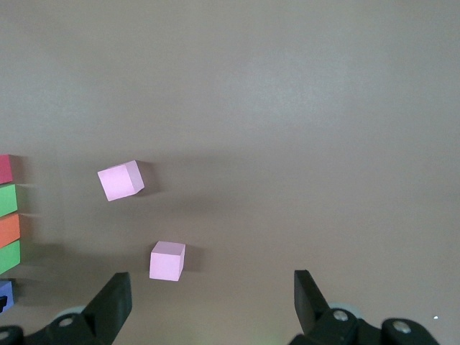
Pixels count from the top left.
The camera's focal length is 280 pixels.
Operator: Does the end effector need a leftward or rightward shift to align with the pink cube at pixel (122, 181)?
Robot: left
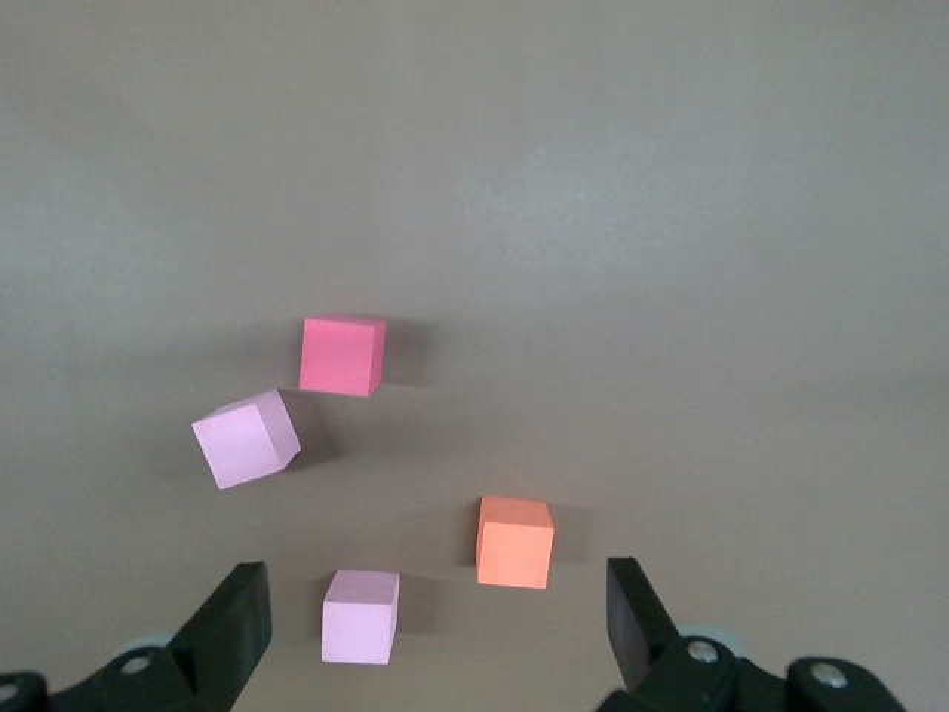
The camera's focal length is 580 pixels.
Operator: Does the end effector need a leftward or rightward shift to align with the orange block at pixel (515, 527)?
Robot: right
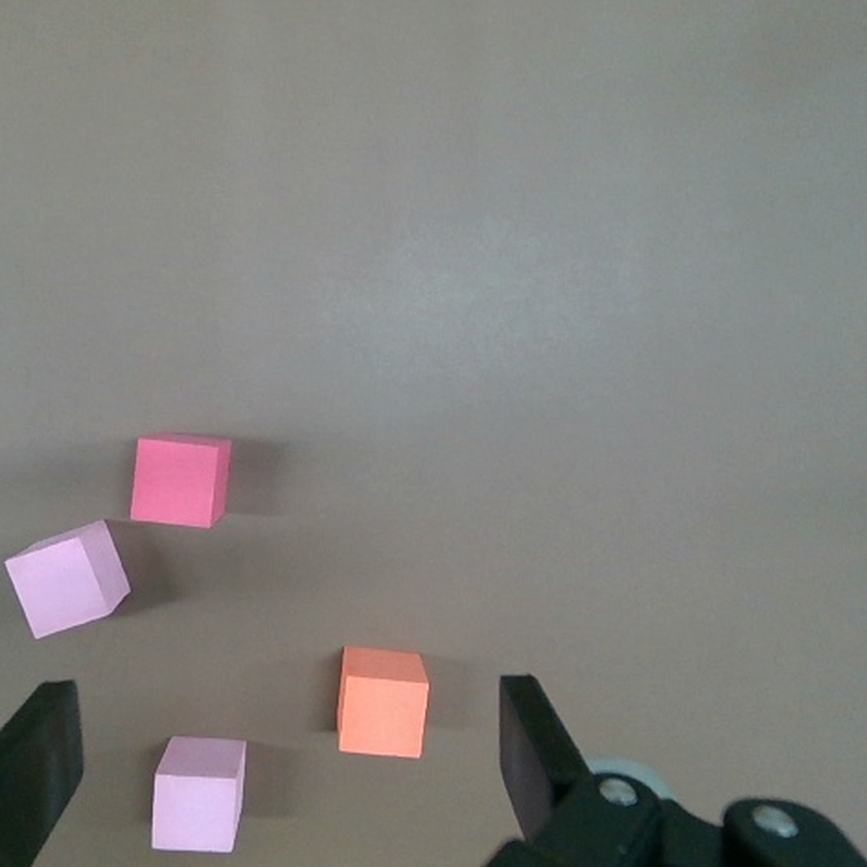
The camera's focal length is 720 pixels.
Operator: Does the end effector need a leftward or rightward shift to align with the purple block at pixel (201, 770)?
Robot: left
